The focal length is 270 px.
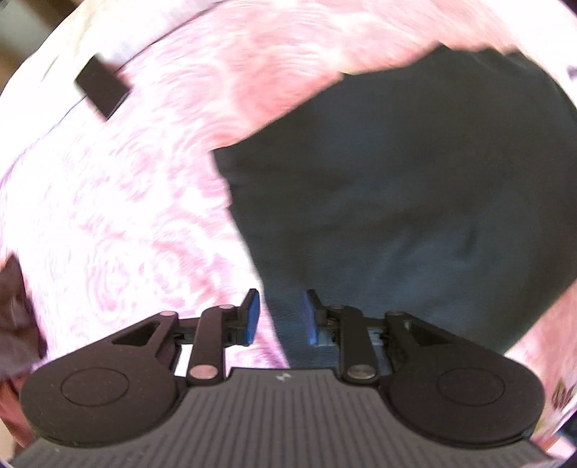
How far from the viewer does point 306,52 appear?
301 millimetres

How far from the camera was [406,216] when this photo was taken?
0.718 ft

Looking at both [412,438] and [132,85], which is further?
[132,85]

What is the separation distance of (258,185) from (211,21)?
38.1 centimetres

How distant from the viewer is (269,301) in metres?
0.23

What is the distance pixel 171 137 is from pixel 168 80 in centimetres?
12.7

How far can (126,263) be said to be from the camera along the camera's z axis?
0.921 feet

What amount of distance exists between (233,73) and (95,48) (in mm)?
364

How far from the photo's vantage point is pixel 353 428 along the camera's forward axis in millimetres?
44

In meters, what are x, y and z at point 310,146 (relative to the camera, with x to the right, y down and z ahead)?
(0.025, -0.085, 0.258)

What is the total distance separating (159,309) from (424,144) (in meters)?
0.32

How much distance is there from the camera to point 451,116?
0.750ft

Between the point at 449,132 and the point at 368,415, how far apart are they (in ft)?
0.90

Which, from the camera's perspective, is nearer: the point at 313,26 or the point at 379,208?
the point at 379,208

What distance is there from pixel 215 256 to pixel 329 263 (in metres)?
0.11

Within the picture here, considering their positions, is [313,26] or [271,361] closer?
[271,361]

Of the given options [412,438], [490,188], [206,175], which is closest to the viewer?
[412,438]

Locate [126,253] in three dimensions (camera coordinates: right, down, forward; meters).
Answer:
(-0.192, 0.026, 0.284)

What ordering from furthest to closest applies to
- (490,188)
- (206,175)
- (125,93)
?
(125,93) > (206,175) > (490,188)

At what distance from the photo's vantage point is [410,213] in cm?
21.9

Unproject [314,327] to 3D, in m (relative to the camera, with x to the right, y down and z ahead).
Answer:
(0.012, 0.039, 0.106)

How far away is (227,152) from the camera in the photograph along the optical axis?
280 millimetres

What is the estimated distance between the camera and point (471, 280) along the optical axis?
0.19 meters
